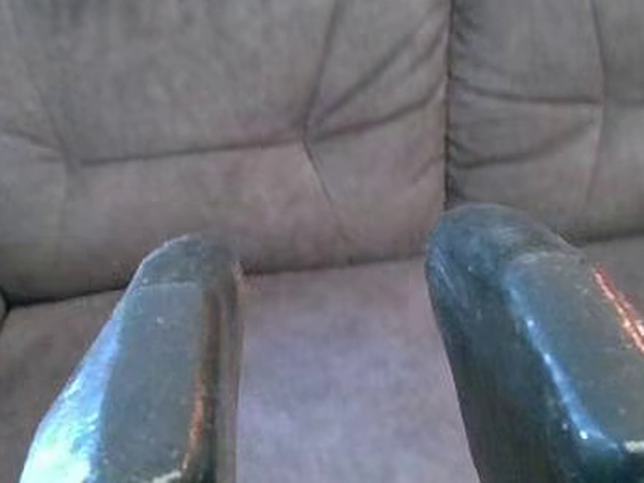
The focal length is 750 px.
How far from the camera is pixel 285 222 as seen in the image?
705 millimetres

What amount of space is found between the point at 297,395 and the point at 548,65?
1.349 feet

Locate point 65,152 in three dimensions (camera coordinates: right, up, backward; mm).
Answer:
(-233, 81, -656)

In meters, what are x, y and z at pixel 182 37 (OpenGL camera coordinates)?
(-0.127, 0.183, -0.662)

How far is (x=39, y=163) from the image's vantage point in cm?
65.3

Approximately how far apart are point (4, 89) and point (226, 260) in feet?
2.07

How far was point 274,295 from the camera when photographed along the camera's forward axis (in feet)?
2.21

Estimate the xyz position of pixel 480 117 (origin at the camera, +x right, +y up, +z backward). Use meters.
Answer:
(0.151, 0.121, -0.740)

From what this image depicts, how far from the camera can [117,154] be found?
0.67 meters

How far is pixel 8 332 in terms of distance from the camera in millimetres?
650

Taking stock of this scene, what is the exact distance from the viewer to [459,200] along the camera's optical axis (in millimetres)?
759

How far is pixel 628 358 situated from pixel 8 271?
68.5 cm

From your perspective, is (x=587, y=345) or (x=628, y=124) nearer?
(x=587, y=345)

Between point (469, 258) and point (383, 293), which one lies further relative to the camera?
point (383, 293)

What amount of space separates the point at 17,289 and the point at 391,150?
382 mm

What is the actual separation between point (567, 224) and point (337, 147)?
0.24 meters

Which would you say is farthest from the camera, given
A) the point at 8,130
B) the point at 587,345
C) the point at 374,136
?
the point at 374,136

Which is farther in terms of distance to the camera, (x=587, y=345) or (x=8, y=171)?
(x=8, y=171)

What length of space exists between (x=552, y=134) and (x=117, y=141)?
1.366 ft

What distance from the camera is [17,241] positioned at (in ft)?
2.17

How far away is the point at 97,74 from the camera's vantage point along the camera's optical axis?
2.136 ft

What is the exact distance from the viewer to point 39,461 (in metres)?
0.06

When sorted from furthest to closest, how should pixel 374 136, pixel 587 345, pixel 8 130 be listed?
1. pixel 374 136
2. pixel 8 130
3. pixel 587 345
